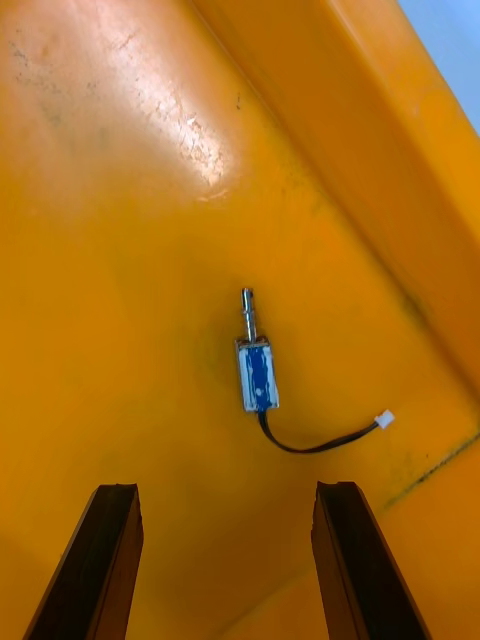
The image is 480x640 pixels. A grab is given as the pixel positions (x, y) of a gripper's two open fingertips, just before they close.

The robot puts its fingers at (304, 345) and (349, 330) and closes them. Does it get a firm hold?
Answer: No

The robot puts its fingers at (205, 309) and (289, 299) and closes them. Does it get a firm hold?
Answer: No

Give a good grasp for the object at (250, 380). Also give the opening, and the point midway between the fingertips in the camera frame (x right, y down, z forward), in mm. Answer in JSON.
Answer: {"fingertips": [[212, 381], [296, 366]], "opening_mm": 38, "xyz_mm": [11, 29, 177]}

